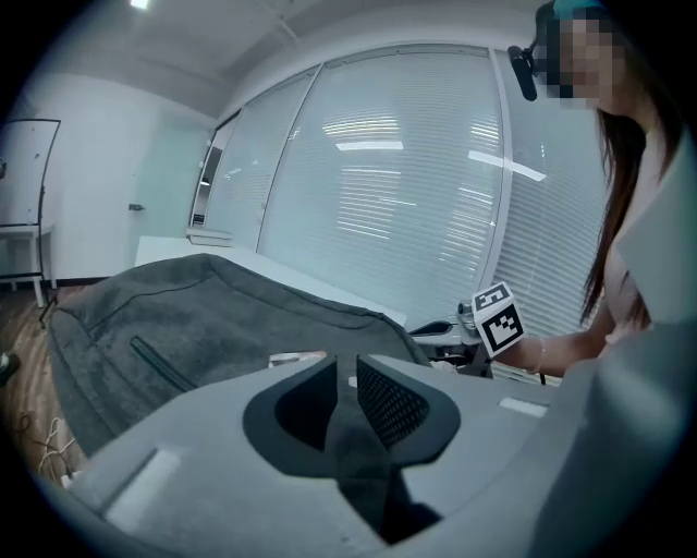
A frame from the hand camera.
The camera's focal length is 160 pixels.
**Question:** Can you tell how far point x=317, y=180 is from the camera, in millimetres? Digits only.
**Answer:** 726

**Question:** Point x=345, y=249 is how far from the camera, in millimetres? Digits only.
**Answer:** 676

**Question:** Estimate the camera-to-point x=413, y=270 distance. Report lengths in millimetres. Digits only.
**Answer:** 563

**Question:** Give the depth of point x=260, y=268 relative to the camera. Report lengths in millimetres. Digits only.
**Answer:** 622

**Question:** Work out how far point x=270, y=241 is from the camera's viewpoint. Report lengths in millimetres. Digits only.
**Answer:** 879

